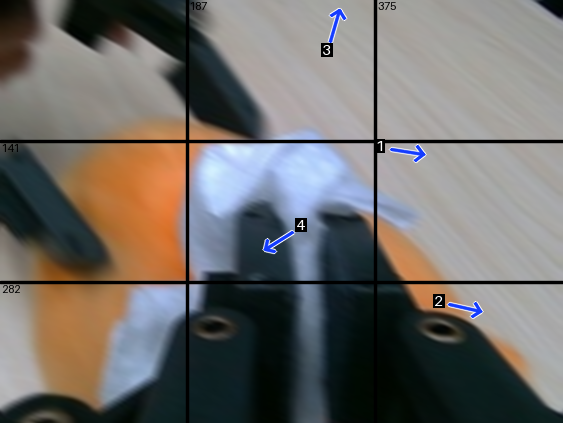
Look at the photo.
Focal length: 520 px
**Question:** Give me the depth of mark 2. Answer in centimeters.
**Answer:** 26.7

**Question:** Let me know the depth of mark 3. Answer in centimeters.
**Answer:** 41.2

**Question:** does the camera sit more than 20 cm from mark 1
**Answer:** yes

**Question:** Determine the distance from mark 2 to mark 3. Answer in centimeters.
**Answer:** 26.0

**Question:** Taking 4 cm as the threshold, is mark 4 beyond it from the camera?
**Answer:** yes

